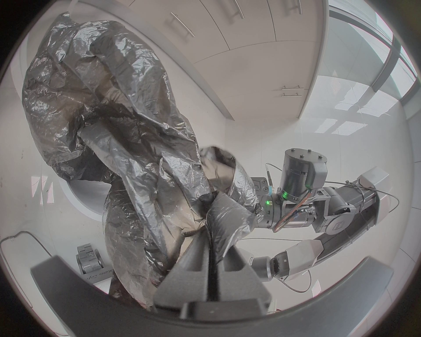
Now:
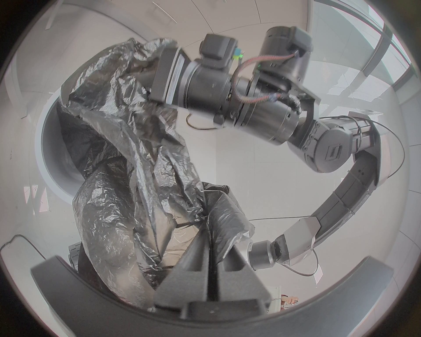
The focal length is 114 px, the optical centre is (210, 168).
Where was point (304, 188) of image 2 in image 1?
hidden
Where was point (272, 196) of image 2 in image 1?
hidden
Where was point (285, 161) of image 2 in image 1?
hidden
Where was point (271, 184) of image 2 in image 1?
hidden
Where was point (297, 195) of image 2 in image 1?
hidden
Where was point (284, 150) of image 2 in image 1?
hidden
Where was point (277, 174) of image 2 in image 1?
hidden
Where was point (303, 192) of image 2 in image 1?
hidden
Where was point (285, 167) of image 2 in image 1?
hidden
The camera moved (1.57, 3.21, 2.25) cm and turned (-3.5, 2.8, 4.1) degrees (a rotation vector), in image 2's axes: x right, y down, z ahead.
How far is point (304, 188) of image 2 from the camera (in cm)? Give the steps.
Same point in image 1: hidden, so can't triangulate
Depth by eye ≈ 82.4 cm
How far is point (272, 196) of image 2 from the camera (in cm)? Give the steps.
Same point in image 1: hidden, so can't triangulate
Depth by eye ≈ 95.3 cm
